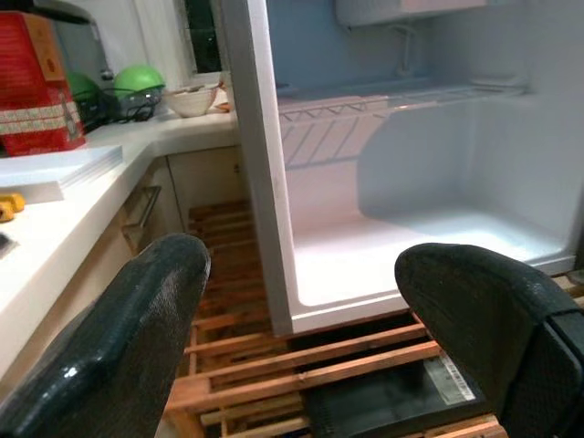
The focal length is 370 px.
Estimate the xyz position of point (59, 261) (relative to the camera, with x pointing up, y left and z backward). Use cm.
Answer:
(-4.0, 21.9, -34.4)

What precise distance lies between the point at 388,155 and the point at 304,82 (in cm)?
19.7

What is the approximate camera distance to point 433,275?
0.088 metres

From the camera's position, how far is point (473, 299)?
75mm

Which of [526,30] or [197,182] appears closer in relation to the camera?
[526,30]

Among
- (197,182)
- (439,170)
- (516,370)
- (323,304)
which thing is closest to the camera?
(516,370)

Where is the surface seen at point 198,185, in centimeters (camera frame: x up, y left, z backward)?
(7.1, 21.1, -81.7)

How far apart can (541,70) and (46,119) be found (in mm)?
774

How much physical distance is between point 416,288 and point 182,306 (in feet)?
0.191

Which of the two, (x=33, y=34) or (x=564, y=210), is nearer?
(x=564, y=210)

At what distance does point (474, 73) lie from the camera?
1.806 ft

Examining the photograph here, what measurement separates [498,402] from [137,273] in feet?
0.243

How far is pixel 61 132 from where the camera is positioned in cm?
68.2

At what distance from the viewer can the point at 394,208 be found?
59.2 cm

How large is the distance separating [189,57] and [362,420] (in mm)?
1005

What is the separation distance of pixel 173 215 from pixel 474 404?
2.115ft

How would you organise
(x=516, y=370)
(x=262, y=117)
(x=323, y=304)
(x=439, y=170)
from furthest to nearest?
1. (x=439, y=170)
2. (x=323, y=304)
3. (x=262, y=117)
4. (x=516, y=370)

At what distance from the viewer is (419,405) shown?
1.565 ft

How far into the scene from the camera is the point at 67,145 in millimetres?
700

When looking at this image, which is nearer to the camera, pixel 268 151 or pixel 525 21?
pixel 268 151

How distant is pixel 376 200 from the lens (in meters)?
0.583

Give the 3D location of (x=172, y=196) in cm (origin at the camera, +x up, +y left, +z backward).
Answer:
(4.7, 26.3, -80.4)

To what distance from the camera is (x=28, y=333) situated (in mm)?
292
